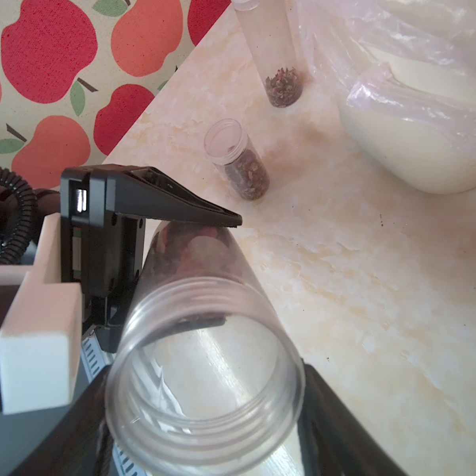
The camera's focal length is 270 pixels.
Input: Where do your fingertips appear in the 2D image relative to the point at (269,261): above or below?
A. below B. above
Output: A
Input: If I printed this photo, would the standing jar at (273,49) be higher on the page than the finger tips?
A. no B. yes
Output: B
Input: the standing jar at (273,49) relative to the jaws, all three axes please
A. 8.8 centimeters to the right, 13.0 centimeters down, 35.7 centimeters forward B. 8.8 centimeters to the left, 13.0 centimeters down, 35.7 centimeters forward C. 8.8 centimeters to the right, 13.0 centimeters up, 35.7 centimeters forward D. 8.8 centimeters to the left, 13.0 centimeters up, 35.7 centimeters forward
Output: C
